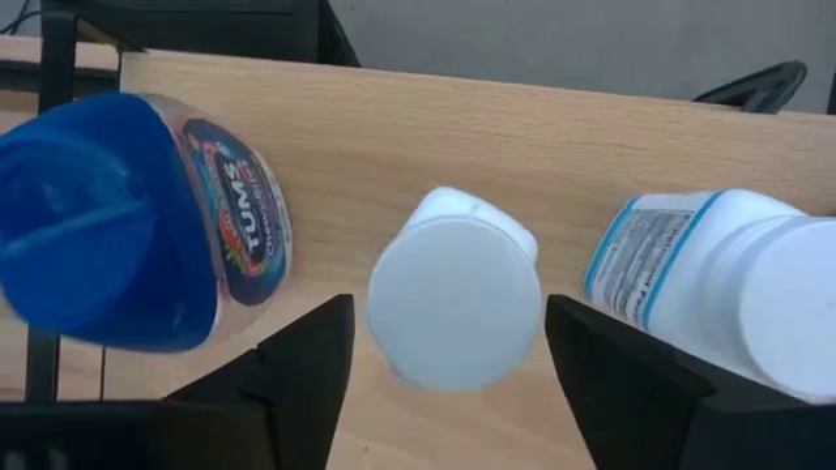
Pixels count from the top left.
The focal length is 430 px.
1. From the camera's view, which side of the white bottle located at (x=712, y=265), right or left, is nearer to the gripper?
left
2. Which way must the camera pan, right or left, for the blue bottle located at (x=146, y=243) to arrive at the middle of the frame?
left
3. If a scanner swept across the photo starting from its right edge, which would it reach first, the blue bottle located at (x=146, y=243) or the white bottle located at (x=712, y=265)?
the white bottle
